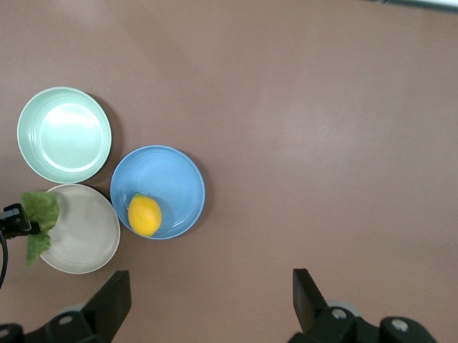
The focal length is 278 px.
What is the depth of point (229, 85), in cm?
56.9
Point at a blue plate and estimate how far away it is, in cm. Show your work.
Location: (169, 175)
Opposite edges: (110, 192), (205, 192)
Span in the image = 205 - 110 = 95 px
Physical span ≈ 19.6 cm
Depth = focal length · physical span / span in the image = 278 · 19.6 / 95 = 57.4 cm
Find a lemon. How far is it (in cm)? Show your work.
Location: (144, 214)
Opposite edges: (138, 233), (150, 197)
Span in the image = √((150 - 138)² + (233 - 197)²) = 38 px
Physical span ≈ 7.6 cm
Depth = focal length · physical span / span in the image = 278 · 7.6 / 38 = 55.6 cm
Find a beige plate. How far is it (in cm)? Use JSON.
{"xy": [86, 231], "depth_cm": 60.7}
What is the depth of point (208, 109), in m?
0.57
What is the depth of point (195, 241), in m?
0.60
